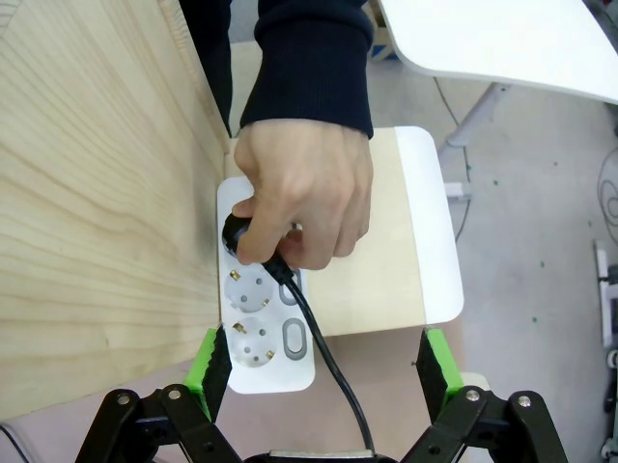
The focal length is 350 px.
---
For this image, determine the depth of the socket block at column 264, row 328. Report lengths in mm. approximately 262 millimetres
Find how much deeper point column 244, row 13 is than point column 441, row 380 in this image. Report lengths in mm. approximately 1459 millimetres
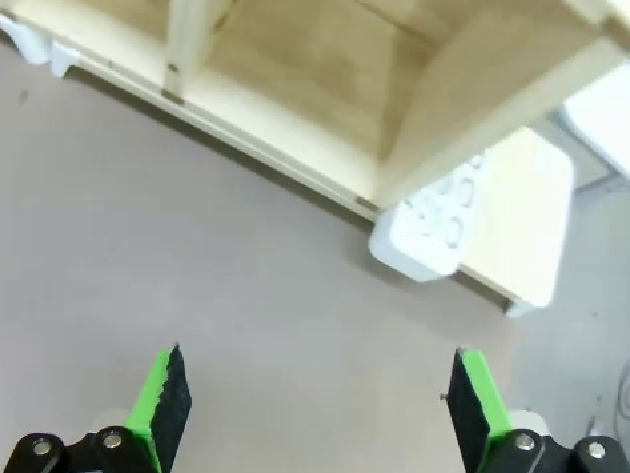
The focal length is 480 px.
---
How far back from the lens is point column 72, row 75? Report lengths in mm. approximately 417 millimetres
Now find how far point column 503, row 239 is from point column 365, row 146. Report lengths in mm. approximately 175 millimetres
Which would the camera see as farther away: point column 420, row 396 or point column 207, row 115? point column 420, row 396
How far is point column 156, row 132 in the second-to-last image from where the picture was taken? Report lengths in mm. approximately 157 millimetres
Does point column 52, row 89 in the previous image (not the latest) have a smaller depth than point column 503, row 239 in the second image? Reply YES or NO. YES
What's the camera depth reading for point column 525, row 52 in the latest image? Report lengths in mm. approximately 242 millimetres
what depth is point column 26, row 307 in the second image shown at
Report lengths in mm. approximately 360 millimetres
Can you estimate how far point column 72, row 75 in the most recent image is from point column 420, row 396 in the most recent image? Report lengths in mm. approximately 472 millimetres
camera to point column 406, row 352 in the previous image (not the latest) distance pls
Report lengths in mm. approximately 344 millimetres
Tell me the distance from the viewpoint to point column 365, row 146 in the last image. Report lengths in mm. approximately 418 millimetres
